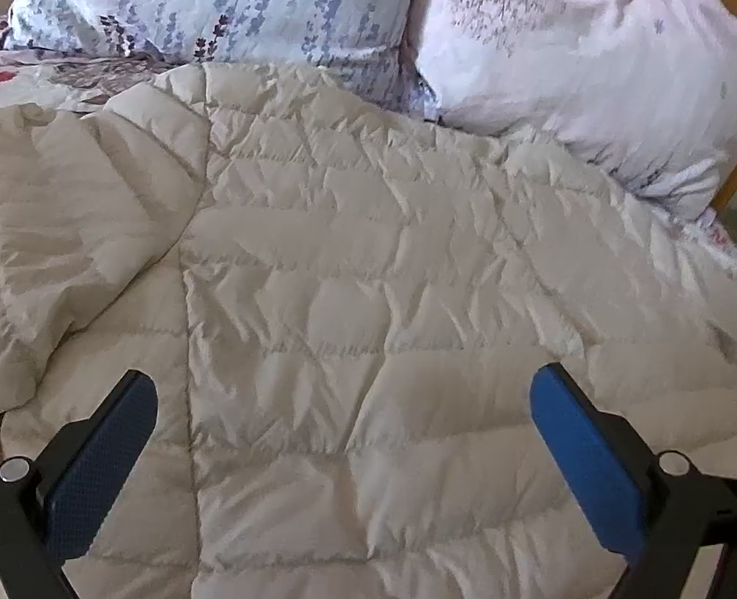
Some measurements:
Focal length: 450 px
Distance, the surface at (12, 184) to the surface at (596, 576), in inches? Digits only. 12.3
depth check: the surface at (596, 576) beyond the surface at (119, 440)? Yes.
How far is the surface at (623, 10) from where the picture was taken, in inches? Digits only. 13.7
